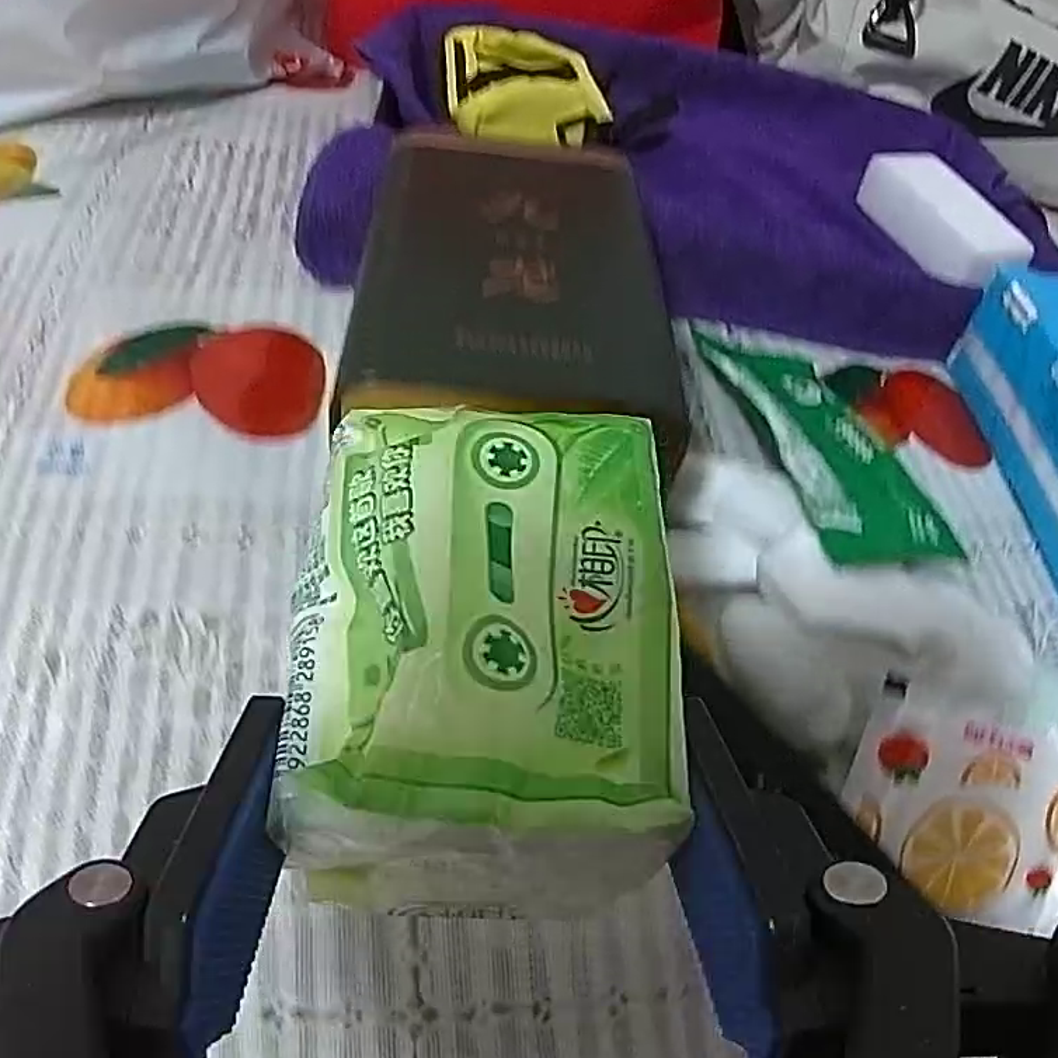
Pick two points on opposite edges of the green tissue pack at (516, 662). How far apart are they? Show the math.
Real span ~ 5.0 cm
Edge pixels: (289, 653), (679, 669)
Span in the image = sqrt((679 - 289)**2 + (669 - 653)**2) = 390 px
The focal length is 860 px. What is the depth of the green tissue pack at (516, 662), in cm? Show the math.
Distance from the camera = focal length * real span / span in the image = 860 * 5.0 / 390 = 11.0 cm
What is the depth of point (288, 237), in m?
0.314
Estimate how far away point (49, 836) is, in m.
0.164
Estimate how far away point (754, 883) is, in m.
0.080
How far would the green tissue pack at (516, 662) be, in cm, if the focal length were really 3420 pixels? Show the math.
Distance from the camera = focal length * real span / span in the image = 3420 * 5.0 / 390 = 43.8 cm
